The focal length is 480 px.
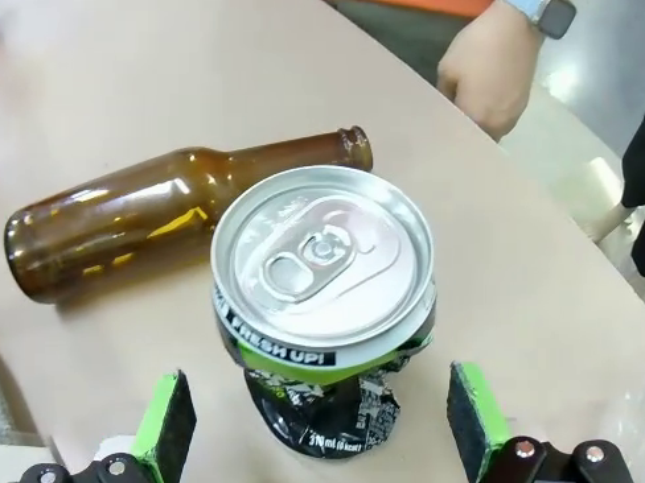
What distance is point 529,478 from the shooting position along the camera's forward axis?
83 mm

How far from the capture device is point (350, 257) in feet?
0.371

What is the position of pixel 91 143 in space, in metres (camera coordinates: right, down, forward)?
(-0.158, -0.069, 0.300)

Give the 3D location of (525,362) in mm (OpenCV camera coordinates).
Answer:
(101, 60, 219)

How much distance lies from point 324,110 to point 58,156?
18.7 centimetres

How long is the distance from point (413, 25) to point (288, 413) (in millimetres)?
344

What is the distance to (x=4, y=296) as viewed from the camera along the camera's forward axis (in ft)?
0.813

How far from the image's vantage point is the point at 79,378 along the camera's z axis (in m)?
0.224

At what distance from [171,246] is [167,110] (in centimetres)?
12.5

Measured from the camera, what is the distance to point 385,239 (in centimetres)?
11.5

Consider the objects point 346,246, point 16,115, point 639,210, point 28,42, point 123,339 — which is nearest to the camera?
point 346,246

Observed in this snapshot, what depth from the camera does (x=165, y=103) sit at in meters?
0.312

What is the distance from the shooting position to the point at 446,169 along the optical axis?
27.5 centimetres

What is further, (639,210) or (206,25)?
(639,210)

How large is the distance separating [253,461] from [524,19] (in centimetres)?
36.6

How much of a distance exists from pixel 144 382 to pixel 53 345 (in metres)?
0.062

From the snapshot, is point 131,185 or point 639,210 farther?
point 639,210

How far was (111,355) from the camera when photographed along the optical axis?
0.754 feet

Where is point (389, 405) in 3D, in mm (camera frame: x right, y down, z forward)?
(26, 64, 177)

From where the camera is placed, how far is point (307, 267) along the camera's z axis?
113 millimetres

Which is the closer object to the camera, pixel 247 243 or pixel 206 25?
pixel 247 243

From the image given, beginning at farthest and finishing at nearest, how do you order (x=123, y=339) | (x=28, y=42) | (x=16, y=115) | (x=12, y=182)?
(x=28, y=42), (x=16, y=115), (x=12, y=182), (x=123, y=339)
